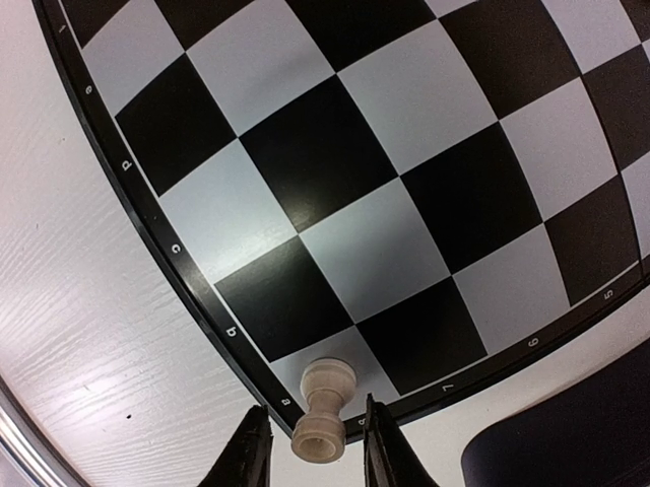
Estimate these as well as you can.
**Is the spot at pixel 323,211 nearer to the camera than the spot at pixel 49,263, or the other way round?**
Of the two, the spot at pixel 49,263 and the spot at pixel 323,211, the one nearest the camera is the spot at pixel 323,211.

**What is the distance between the camera and the spot at pixel 374,420? Give it in centimeters.**
The range from the camera to the spot at pixel 374,420 is 8.3 centimeters.

**Tell me if the spot at pixel 612,152 is nearer to the camera than 4.2 centimeters. Yes or no?**
No

**Is the camera more than 4.4 centimeters away from the spot at pixel 96,126? Yes or no?**
Yes

**please estimate depth for the spot at pixel 379,292
Give it in centimeters.**
The spot at pixel 379,292 lies at roughly 9.7 centimeters from the camera.

**If you measured straight from the spot at pixel 252,131 to the spot at pixel 323,211 with a ruler, what would you get? Give it in centimeters.**
Measured in 3D, the distance from the spot at pixel 252,131 to the spot at pixel 323,211 is 2.9 centimeters.

**Tell me how far it is between the spot at pixel 49,263 and the spot at pixel 96,126. Give it in centimeters.**
In the real scene, the spot at pixel 49,263 and the spot at pixel 96,126 are separated by 8.2 centimeters, point to point.

